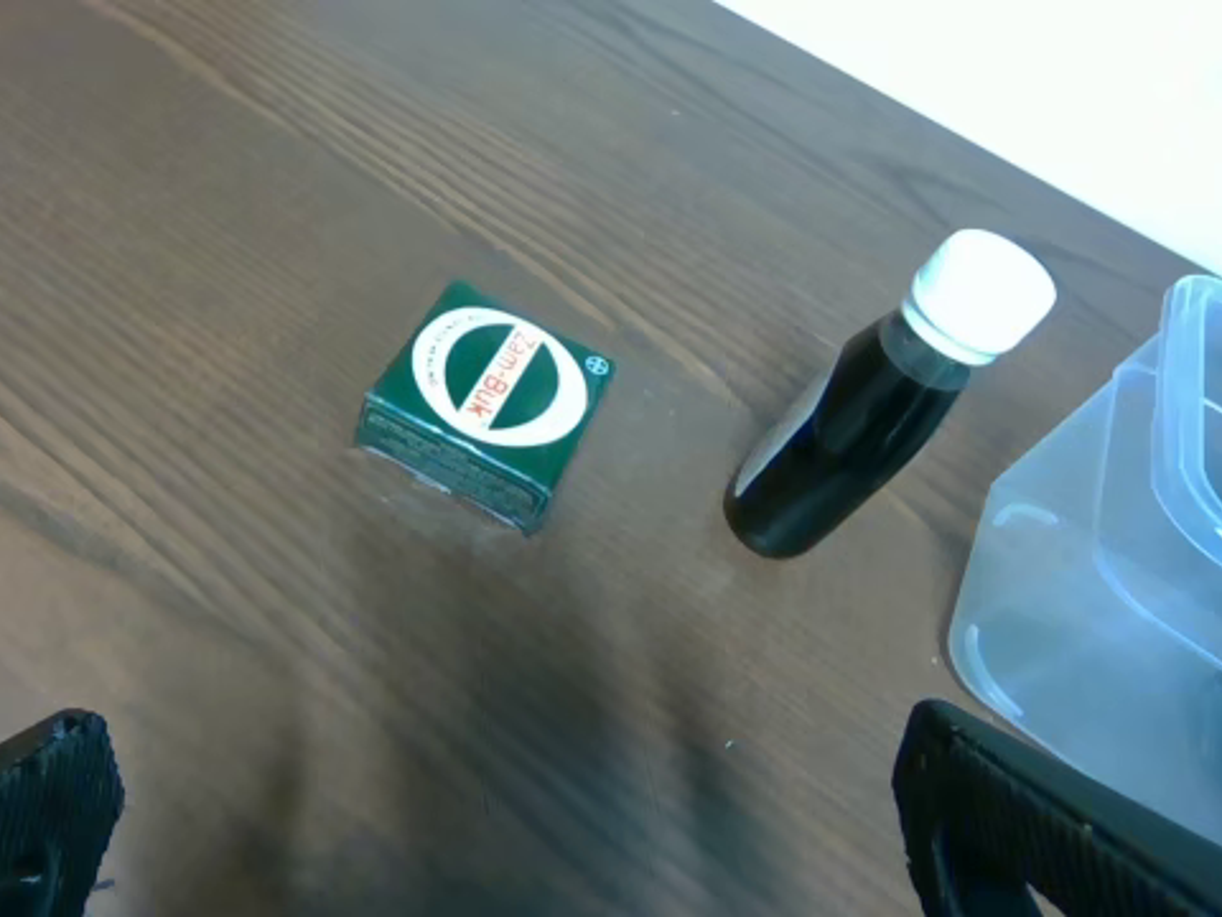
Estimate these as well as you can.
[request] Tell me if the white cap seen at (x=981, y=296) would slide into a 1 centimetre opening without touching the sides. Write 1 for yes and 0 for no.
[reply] 0
